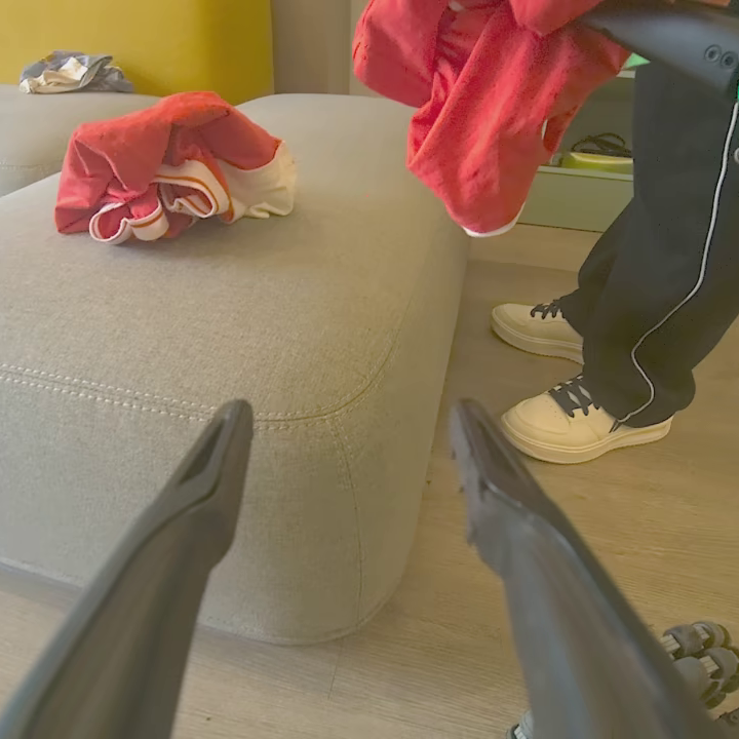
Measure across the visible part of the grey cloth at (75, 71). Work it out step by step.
Real span ≈ 19.4 cm
Edge pixels: (22, 71), (122, 71)
Span in the image = 122 - 22 = 100 px
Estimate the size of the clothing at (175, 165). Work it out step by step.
Real span ≈ 19.5 cm
Edge pixels: (59, 188), (283, 144)
Span in the image = √((283 - 59)² + (188 - 144)²) = 228 px
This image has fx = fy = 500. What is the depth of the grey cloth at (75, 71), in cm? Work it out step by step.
Depth = focal length · real span / span in the image = 500 · 19.4 / 100 = 97.0 cm
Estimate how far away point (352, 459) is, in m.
0.336
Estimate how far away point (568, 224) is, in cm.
146.5
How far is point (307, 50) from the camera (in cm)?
135.3
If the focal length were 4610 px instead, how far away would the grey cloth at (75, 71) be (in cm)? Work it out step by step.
Depth = focal length · real span / span in the image = 4610 · 19.4 / 100 = 894.3 cm
